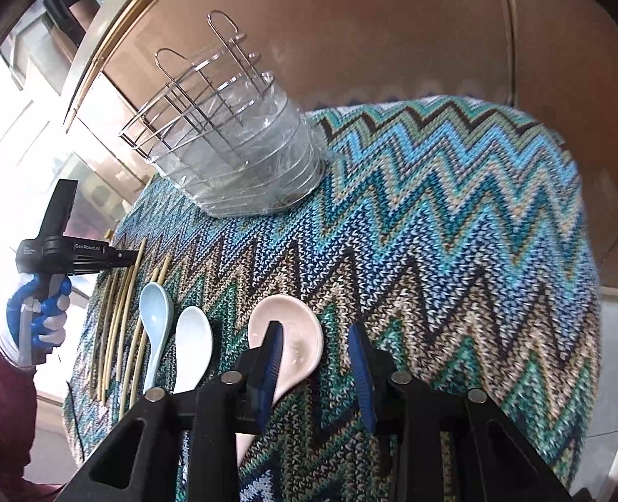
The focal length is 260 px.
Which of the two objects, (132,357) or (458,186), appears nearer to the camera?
(458,186)

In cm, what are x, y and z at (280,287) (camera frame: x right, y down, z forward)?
(-2.1, 2.7, 18.5)

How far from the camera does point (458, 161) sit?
0.165 m

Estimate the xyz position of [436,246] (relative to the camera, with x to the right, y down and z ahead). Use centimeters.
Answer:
(7.9, -0.4, 14.7)

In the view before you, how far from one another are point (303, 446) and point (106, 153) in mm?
766

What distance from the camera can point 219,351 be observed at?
0.180m

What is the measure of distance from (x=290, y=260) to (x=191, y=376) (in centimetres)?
12.2

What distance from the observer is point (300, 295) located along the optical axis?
0.175 meters

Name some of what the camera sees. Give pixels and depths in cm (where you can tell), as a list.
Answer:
- pink ceramic spoon (299, 337): 15.5 cm
- light blue spoon (155, 308): 21.7 cm
- white spoon (193, 337): 18.6 cm
- clear plastic liner (243, 146)

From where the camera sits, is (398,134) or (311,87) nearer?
(398,134)

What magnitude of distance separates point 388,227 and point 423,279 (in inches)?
1.77

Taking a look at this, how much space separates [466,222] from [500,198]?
0.034 meters

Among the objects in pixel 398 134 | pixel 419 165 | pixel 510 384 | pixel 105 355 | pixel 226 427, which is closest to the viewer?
pixel 226 427

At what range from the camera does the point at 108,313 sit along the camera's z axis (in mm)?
281

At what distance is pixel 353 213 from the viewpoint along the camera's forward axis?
18.6 centimetres

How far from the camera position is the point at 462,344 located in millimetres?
115

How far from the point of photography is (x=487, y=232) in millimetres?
134

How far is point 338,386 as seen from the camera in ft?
0.442
